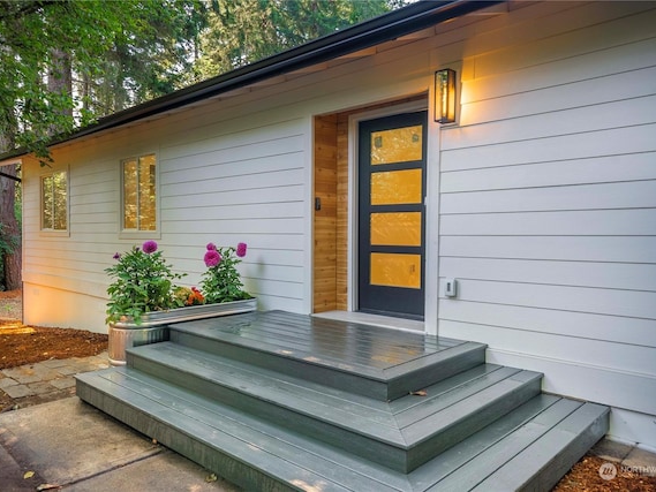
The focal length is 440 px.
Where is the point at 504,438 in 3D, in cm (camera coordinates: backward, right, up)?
(-232, 91, -99)

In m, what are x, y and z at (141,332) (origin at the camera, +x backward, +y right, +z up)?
(-3.79, -1.62, -0.75)

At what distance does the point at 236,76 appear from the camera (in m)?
4.23

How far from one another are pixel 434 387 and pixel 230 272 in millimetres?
2688

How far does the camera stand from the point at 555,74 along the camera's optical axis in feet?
9.59

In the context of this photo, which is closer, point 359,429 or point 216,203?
point 359,429

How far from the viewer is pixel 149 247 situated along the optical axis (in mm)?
4200

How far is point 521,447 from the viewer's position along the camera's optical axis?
2215 millimetres

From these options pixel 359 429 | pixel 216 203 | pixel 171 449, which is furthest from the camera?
pixel 216 203

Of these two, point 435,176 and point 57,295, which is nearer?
point 435,176

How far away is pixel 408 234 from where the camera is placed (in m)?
4.07

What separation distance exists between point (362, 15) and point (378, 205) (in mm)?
9105

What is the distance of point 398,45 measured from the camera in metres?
3.67

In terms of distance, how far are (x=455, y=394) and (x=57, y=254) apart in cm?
858

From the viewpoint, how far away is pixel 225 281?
467 centimetres

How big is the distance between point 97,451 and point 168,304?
1.68 meters

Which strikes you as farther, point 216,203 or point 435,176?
point 216,203

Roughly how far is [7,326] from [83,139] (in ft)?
14.0

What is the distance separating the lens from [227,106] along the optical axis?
5188 millimetres

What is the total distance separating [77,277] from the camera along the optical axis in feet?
26.0

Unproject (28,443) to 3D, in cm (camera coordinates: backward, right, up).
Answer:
(-264, -182, -120)

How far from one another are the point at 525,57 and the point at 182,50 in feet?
36.0

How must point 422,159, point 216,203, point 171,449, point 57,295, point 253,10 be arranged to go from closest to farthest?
point 171,449, point 422,159, point 216,203, point 57,295, point 253,10
